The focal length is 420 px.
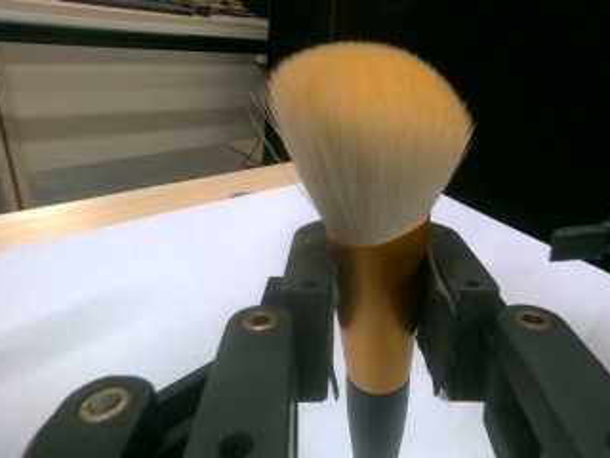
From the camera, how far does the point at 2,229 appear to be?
42.3 cm

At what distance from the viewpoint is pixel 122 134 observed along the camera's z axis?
1.56 m

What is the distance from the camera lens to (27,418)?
0.794ft

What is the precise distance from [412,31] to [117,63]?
988mm

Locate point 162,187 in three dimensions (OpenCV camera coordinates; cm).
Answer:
(-18.2, -5.3, 54.9)

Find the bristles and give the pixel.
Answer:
[368,144]

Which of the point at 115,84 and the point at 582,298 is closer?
the point at 582,298

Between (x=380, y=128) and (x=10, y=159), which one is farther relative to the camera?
(x=10, y=159)

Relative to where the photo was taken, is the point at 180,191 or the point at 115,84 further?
the point at 115,84

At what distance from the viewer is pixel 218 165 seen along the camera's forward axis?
2030 millimetres

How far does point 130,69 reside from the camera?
147.2 cm

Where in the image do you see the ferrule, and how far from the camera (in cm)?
[378, 308], 8.9 cm

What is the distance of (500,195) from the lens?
1.18 metres

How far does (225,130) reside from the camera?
6.149ft

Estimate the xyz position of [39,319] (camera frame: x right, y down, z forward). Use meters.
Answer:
(-0.189, 0.065, 0.307)

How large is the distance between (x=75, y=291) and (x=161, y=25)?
1.09 m

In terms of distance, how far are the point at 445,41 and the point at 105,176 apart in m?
1.34

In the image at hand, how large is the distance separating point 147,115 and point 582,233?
5.223 feet

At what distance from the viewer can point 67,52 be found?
132.4 centimetres
